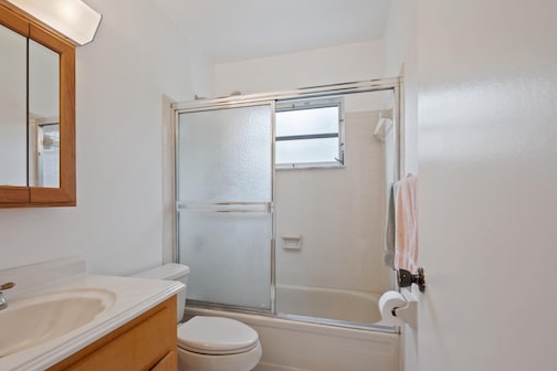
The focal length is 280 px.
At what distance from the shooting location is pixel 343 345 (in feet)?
5.76

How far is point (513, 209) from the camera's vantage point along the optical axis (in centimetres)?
44

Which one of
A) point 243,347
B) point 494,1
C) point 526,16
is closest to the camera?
point 526,16

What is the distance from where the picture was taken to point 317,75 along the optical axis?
2730mm

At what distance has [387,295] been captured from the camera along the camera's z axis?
1510mm

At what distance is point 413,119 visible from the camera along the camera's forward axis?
5.03ft

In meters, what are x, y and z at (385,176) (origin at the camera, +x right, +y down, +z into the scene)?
(0.87, -0.07, 2.44)

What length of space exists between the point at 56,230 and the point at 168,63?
147 centimetres

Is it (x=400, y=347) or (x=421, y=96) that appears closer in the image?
(x=421, y=96)

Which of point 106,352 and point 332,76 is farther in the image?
point 332,76

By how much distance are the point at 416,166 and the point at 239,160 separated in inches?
46.2

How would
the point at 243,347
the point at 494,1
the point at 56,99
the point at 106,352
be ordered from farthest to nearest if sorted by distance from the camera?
the point at 243,347 → the point at 56,99 → the point at 106,352 → the point at 494,1

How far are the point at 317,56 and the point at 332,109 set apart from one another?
0.51 metres

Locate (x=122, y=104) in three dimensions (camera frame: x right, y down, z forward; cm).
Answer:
(-93, -48, 162)

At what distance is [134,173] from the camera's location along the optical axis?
5.60 ft

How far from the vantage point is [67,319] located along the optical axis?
0.92 metres

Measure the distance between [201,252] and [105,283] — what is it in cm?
103

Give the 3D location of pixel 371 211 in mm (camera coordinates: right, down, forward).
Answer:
(797, 235, 2515)

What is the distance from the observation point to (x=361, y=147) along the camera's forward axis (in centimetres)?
260

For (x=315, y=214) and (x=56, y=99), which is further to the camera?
(x=315, y=214)

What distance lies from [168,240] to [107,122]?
37.0 inches

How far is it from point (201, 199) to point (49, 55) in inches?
49.0

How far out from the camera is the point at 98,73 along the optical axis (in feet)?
4.74
